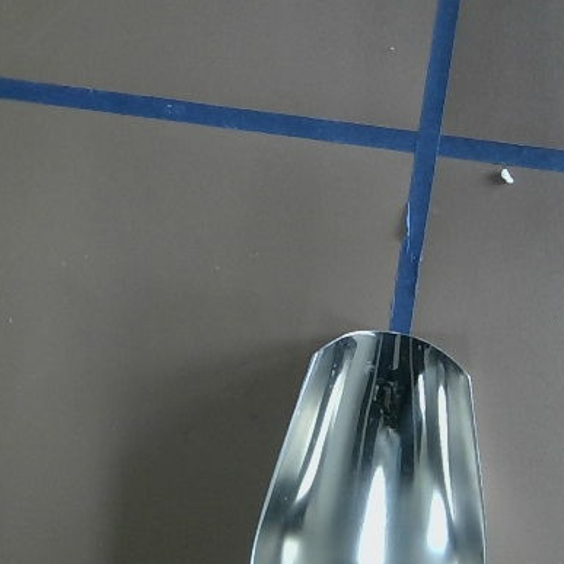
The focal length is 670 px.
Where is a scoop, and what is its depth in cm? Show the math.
Position in the image: (369, 521)
Edges: (268, 491), (483, 491)
Apparent span = 483 − 268 = 215 px
Real span ≈ 9.5 cm
Distance = focal length × real span ÷ apparent span = 670 × 9.5 ÷ 215 = 29.6 cm
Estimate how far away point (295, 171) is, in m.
0.319
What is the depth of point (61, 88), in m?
0.323
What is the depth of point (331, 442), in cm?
29.6
